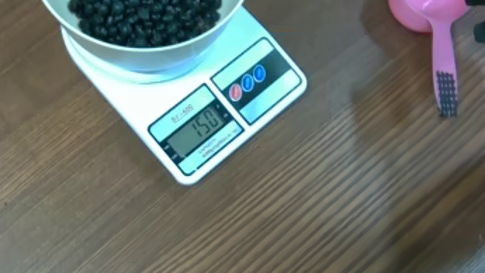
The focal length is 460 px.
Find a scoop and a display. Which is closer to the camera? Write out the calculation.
Scoop: at (428, 6), depth ≈ 44.8 cm
Display: at (205, 123), depth ≈ 39.5 cm
Depths: 39.5 < 44.8
Answer: display
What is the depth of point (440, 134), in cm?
42.7
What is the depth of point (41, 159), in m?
0.402
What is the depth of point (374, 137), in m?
0.423
